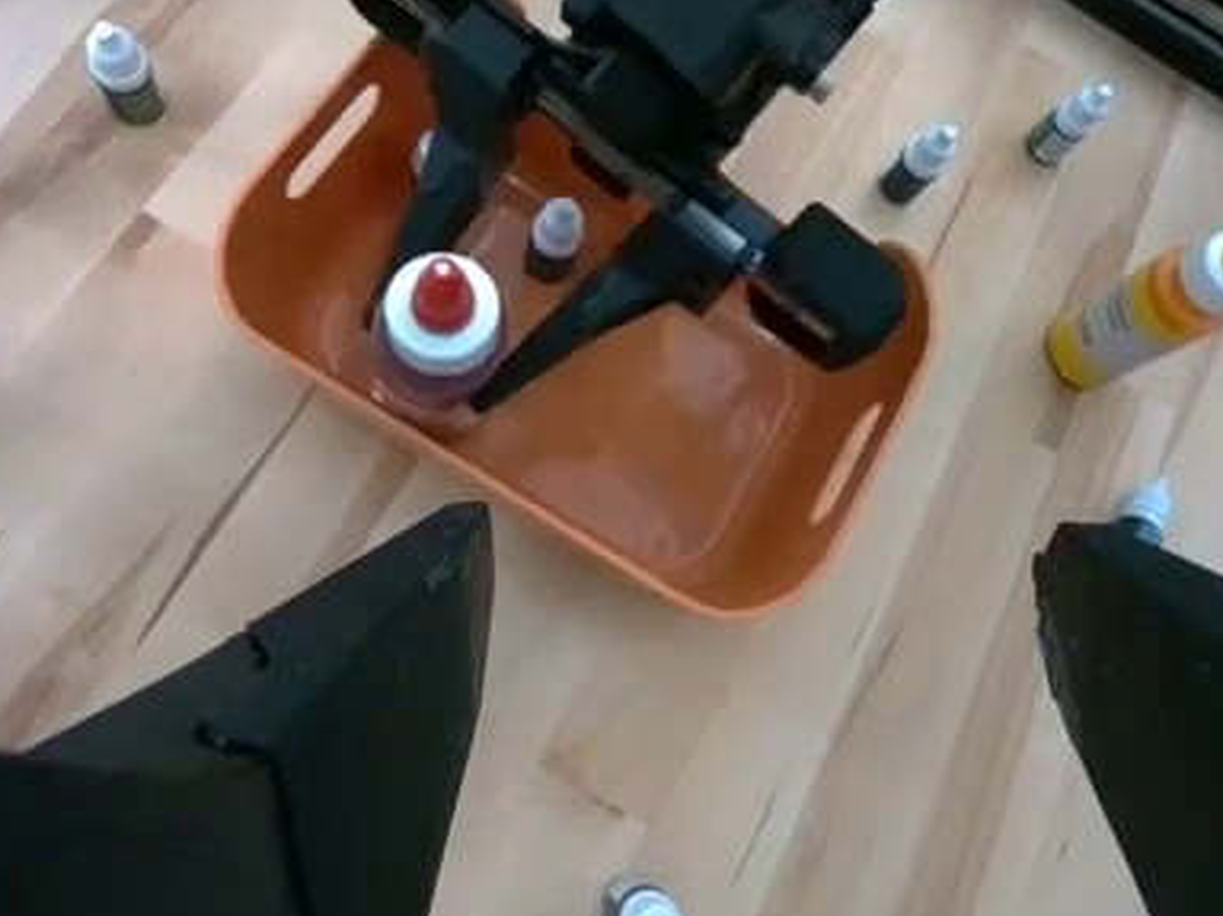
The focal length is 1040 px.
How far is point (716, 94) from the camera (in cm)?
23.2
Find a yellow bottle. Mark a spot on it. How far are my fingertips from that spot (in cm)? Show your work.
Where the fingertips would meet: pixel (778, 553), depth: about 11.0 cm
Yellow bottle: pixel (1154, 314), depth: about 38.4 cm
Forward = object depth - fingertip depth = 38.4 - 11.0 = 27.4 cm
Right of the fingertips: about 16.6 cm
Down from the fingertips: about -4.1 cm
Straight-line distance = sqrt(forward^2 + right^2 + down^2) = sqrt(27.4^2 + 16.6^2 + (-4.1)^2) = 32.3 cm
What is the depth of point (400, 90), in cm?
35.0
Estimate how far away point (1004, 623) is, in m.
0.40
